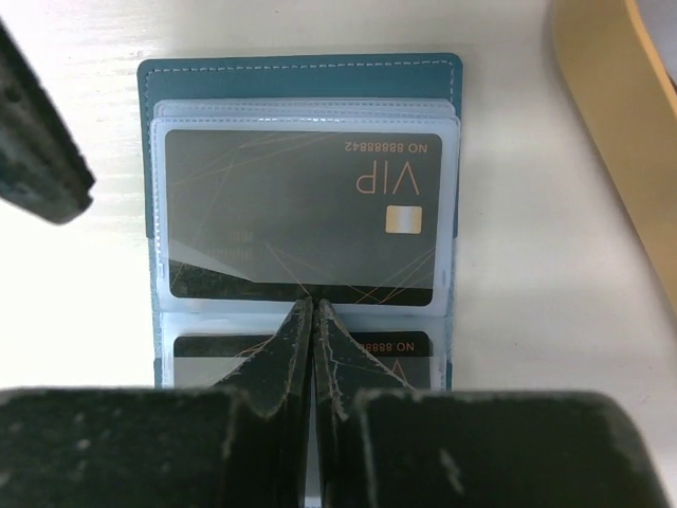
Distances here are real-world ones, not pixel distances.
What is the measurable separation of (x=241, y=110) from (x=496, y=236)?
93mm

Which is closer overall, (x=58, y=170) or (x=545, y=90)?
(x=58, y=170)

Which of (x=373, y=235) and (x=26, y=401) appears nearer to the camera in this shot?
(x=26, y=401)

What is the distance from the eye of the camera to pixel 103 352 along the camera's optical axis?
16.0cm

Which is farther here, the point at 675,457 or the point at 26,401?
the point at 675,457

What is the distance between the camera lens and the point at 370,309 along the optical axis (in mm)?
148

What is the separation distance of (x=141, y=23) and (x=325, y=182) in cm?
8.3

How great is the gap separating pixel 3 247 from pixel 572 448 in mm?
185

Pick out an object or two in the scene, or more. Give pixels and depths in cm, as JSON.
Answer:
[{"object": "card holder", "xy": [187, 67], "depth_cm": 14.4}]

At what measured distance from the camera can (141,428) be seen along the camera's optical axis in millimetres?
32

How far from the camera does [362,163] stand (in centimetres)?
14.1

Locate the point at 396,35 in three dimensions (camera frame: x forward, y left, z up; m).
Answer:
(0.150, -0.019, 0.071)

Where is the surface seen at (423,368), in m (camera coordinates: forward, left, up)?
(0.151, -0.028, -0.037)

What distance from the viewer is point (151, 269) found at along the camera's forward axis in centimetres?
15.1

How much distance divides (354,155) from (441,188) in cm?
2.9

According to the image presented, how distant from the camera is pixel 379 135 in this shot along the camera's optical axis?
0.14 meters

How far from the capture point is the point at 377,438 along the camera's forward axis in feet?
0.10

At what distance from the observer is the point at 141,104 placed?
14.9 centimetres
